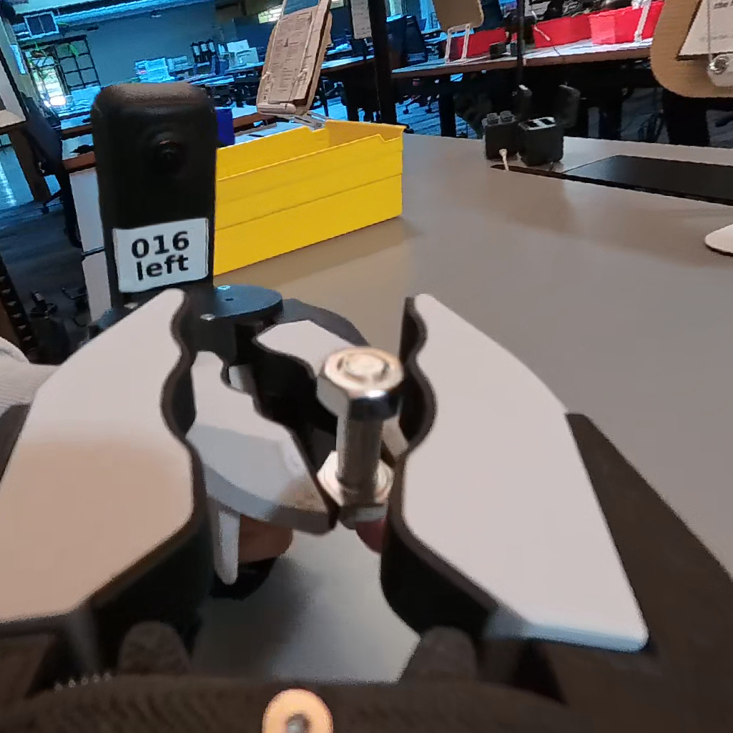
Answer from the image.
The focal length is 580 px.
Query: What's the length of the vector from the nut near column 354, row 487 to pixel column 38, row 272? (Unit: centimetres)
Result: 374.5 cm
Query: How much farther off is the nut near column 354, row 487 than pixel column 181, row 420? (Unit: centimetres)
Result: 3.2 cm
Query: Order pixel column 550, row 24 and pixel column 554, row 336 by distance to the camera: which is closest?
Result: Pixel column 554, row 336
